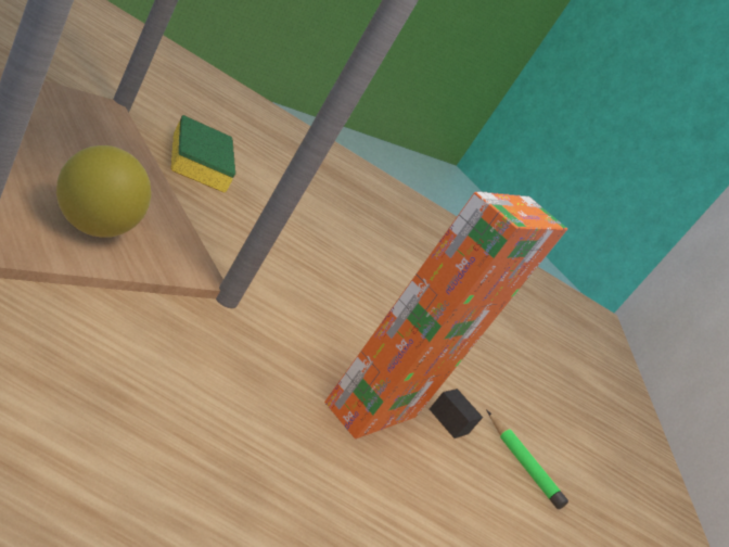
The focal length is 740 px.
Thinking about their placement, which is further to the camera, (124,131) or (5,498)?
(124,131)

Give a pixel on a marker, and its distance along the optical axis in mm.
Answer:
[529, 463], 616 mm

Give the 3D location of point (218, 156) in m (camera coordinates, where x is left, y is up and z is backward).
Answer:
(0.147, 0.117, -0.733)

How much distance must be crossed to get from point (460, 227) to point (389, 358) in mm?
104

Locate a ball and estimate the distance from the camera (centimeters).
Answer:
(103, 191), 49.7 centimeters

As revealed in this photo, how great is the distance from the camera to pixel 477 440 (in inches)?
24.39

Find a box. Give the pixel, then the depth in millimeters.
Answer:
(444,310), 481 millimeters

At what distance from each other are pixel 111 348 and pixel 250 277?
0.132 metres

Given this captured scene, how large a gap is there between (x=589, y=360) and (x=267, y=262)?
446 mm

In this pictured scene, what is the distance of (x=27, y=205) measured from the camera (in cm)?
52.2

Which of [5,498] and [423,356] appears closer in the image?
[5,498]

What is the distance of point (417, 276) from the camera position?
0.492m

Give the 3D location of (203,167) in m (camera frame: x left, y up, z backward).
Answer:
(0.157, 0.103, -0.712)

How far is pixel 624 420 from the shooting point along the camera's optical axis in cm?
81.7

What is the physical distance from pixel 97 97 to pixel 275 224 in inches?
12.40

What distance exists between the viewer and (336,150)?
103.5 centimetres

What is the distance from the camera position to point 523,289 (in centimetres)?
98.6

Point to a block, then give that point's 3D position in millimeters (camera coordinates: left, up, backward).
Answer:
[456,412], at (-74, -113, -600)

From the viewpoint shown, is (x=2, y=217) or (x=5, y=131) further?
(x=2, y=217)

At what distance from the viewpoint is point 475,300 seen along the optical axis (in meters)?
0.491

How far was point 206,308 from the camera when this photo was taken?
0.557 meters
